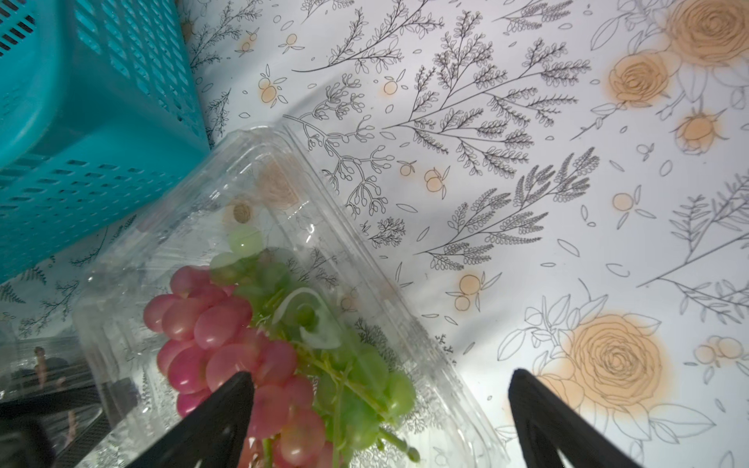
The container @ [256, 192] left of the gripper?
=> yep
how far up or down should you move the gripper, in its own frame, to line up on the container @ [256, 192], in cm?
=> up by 2.9
Work out how far the gripper fingertips are from the teal basket @ [102, 129]. I need it in cm.
=> 16.9
How much more forward travel do the fingers need to be level with the container @ [256, 192], in cm?
=> 12.2
